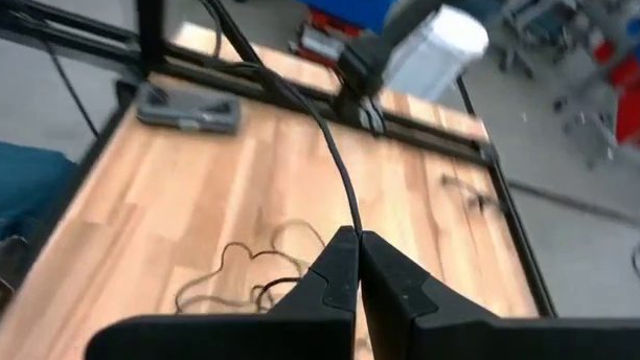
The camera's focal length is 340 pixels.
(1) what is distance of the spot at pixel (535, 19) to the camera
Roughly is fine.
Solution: 10 ft
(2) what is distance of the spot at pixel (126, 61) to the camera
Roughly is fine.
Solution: 2 ft
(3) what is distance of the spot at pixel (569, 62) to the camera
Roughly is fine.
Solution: 12 ft
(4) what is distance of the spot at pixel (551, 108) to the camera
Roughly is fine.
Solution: 10 ft
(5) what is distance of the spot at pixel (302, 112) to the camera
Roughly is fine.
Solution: 2 ft
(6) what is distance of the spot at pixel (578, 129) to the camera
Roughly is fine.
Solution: 9 ft
